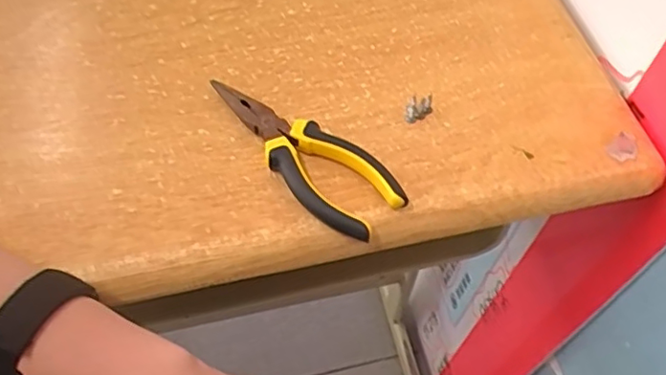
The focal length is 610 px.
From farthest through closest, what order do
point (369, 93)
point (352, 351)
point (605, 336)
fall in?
point (352, 351) > point (605, 336) > point (369, 93)

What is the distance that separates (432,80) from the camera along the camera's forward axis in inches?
17.76

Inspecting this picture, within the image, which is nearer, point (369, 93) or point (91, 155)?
point (91, 155)

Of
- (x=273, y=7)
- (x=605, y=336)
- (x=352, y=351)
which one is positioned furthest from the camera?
(x=352, y=351)

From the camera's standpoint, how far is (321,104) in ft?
1.435

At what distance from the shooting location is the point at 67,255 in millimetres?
361

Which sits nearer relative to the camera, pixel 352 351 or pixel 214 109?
pixel 214 109

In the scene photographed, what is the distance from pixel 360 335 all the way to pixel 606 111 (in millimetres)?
819

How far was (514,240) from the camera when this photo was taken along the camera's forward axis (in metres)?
0.703

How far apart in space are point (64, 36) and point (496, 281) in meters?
0.564

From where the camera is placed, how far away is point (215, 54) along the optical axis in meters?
0.460

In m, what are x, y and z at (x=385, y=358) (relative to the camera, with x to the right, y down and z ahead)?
(0.098, 0.322, 1.152)

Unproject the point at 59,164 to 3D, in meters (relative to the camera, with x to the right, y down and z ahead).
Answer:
(-0.178, -0.015, 0.397)

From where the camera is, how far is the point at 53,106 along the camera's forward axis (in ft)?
1.362

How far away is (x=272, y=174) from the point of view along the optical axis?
0.398 m

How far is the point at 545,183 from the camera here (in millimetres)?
406

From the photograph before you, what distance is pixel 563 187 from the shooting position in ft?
1.336

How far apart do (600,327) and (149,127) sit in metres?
0.441

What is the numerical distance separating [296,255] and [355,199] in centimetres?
5.4

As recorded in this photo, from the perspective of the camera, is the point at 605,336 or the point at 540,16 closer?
the point at 540,16

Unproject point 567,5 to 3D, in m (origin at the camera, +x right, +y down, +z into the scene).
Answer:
(0.197, -0.153, 0.513)

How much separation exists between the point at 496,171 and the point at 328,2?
7.84 inches

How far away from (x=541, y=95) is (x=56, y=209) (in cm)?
34.1
